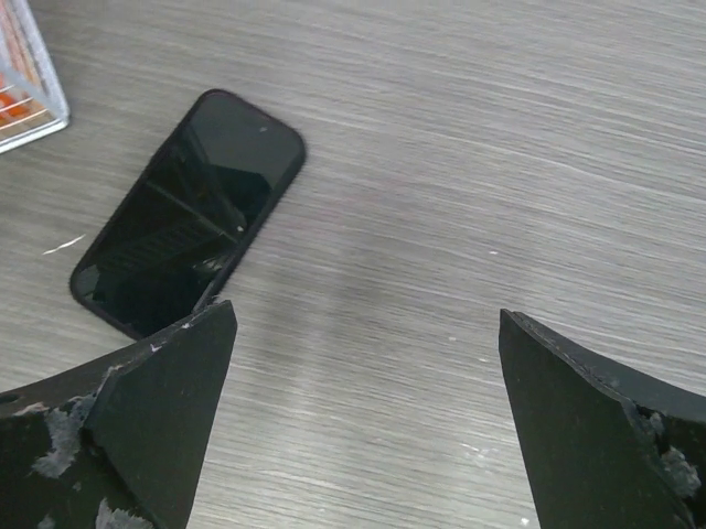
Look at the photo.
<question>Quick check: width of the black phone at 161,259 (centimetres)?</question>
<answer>7.7 centimetres</answer>
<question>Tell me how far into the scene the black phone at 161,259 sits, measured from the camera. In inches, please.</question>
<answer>10.8 inches</answer>
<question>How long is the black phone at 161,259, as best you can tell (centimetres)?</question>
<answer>15.1 centimetres</answer>
